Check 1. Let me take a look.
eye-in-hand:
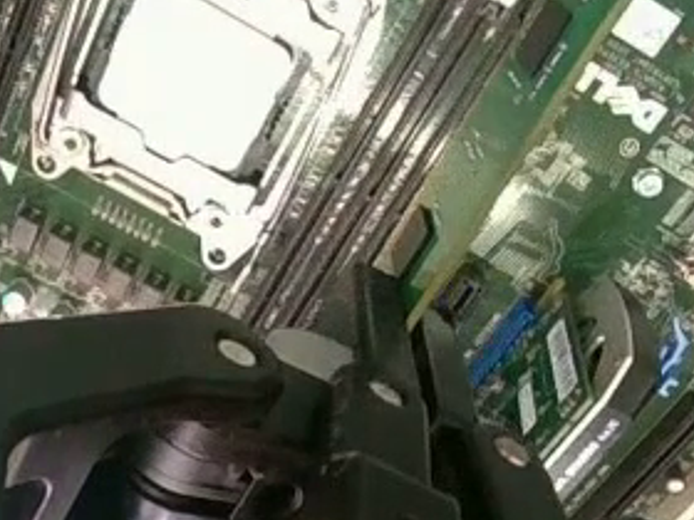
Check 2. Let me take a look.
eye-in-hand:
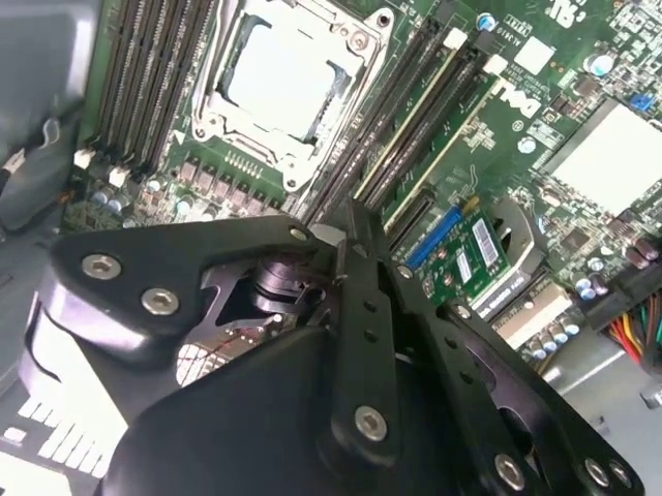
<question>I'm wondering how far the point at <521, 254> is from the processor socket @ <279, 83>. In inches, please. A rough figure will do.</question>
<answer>5 in</answer>
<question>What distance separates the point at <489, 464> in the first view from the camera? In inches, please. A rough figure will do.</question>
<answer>5 in</answer>
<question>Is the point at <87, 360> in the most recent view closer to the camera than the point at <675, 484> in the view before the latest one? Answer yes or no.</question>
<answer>yes</answer>
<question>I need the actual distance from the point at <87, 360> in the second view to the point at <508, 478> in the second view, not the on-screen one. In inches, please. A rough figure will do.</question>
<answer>3 in</answer>
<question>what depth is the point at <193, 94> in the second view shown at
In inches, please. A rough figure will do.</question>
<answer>8 in</answer>
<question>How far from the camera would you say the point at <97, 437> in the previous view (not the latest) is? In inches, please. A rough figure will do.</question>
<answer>4 in</answer>
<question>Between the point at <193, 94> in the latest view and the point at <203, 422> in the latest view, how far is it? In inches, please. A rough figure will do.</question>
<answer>7 in</answer>
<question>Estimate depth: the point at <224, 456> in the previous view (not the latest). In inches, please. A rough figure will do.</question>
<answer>5 in</answer>
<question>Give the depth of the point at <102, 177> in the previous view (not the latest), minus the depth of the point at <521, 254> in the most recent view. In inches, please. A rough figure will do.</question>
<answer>5 in</answer>
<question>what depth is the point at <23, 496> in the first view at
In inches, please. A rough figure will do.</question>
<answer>4 in</answer>
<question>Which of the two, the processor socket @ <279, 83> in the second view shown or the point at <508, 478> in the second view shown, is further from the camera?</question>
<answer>the processor socket @ <279, 83> in the second view shown</answer>
